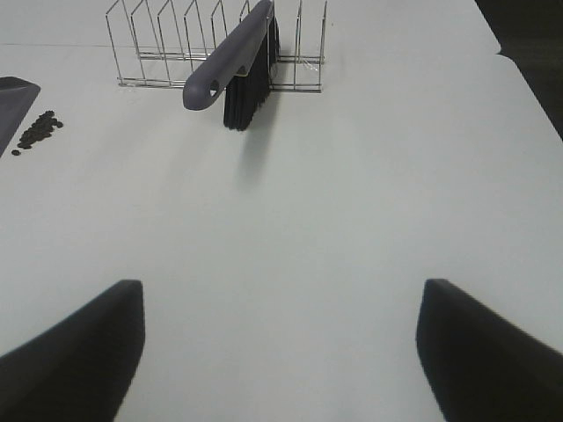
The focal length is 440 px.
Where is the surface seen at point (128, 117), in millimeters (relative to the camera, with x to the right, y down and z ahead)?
(-207, -107, 599)

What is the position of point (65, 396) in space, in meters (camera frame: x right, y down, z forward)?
(-0.038, 0.036, 0.079)

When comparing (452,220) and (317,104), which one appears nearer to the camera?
(452,220)

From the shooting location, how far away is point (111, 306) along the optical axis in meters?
0.100

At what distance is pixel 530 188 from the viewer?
0.500m

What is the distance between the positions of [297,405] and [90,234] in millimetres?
271

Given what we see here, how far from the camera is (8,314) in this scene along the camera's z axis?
0.397 meters

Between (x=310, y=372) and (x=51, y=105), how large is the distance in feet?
1.670

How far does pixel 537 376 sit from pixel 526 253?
1.364 ft

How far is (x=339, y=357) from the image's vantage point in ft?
1.201

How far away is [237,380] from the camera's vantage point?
354 millimetres

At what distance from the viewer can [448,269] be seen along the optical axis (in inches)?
16.74

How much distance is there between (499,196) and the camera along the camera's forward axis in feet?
1.613

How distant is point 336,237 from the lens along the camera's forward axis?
0.453m

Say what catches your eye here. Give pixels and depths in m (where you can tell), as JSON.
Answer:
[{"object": "brush", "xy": [233, 61], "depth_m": 0.471}, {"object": "wire rack", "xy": [177, 45]}]

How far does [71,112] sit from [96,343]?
59.1 centimetres

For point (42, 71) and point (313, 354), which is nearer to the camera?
point (313, 354)

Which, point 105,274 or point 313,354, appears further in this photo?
point 105,274
